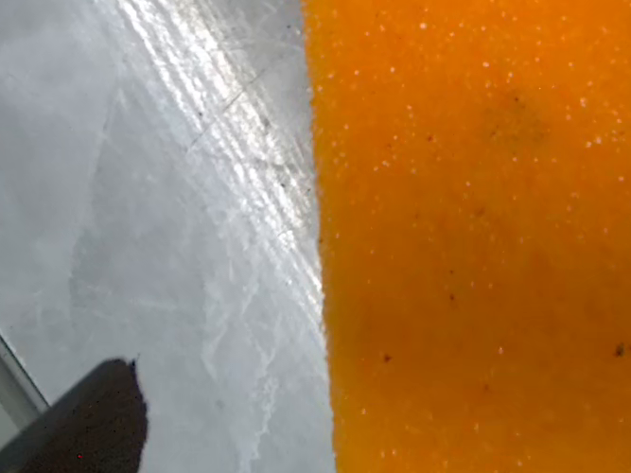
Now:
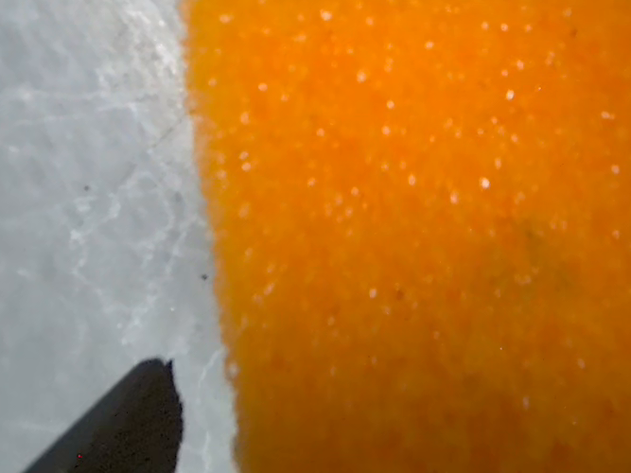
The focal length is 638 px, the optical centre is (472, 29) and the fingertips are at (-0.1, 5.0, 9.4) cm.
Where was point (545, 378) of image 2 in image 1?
[527, 203]
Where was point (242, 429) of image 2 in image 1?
[323, 228]
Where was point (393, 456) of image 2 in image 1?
[422, 256]
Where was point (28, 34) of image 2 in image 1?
out of view
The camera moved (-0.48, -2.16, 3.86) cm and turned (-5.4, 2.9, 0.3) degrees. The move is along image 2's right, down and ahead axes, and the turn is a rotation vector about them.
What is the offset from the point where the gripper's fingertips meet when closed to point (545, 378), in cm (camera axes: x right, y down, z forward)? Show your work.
Match in image 1: (527, 203)
Lens distortion: small
With the camera's turn undone = (527, 203) rotated by (5.4, -2.9, -0.3) degrees = (494, 139)
Parallax in y = 139 - 378 = -239 px
Pixels from centre = 139 - 29 = 110 px
Depth = (focal length * move down - pixels from centre * move ahead) / parallax = (638 * (-2.16) - 110 * 3.86) / (-239) = (-1378.08 - 424.6) / (-239) = -1802.68 / (-239) = 7.5 cm
Right of the camera ~ 0.9 cm
Down from the camera ~ 3.9 cm
Offset = (right, down, depth) - fingertips = (0.9, 3.9, 7.5) - (-0.1, 5.0, 9.4) = (1.0, -1.1, -1.9) cm
Would closing now pinch that exact spot? no
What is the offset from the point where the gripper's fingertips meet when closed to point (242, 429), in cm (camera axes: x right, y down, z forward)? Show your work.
Match in image 1: (323, 228)
Lens distortion: small
With the camera's turn undone = (323, 228) rotated by (5.4, -2.9, -0.3) degrees = (293, 167)
Parallax in y = 167 - 429 = -262 px
Pixels from centre = 167 - 29 = 138 px
Depth = (focal length * move down - pixels from centre * move ahead) / parallax = (638 * (-2.16) - 138 * 3.86) / (-262) = (-1378.08 - 532.68) / (-262) = -1910.76 / (-262) = 7.3 cm
Right of the camera ~ -2.6 cm
Down from the camera ~ 4.3 cm
Offset = (right, down, depth) - fingertips = (-2.6, 4.3, 7.3) - (-0.1, 5.0, 9.4) = (-2.5, -0.7, -2.1) cm
Would closing now pinch that exact spot? maybe
